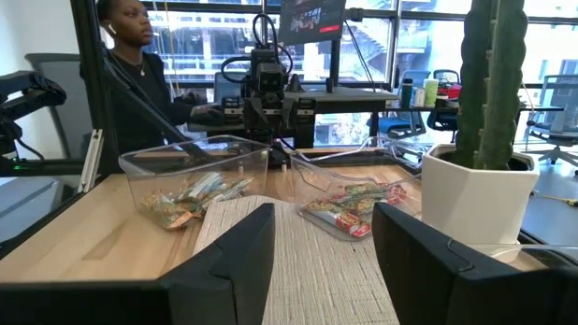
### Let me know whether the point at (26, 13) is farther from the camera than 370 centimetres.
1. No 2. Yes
1

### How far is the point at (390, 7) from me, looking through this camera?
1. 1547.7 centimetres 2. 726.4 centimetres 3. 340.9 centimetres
3

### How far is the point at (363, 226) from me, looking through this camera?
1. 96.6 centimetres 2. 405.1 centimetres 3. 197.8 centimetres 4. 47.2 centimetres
4

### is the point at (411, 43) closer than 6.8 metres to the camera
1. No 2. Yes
2

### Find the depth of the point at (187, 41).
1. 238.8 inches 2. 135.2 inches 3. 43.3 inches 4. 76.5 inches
2

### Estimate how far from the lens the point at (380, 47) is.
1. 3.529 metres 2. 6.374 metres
1

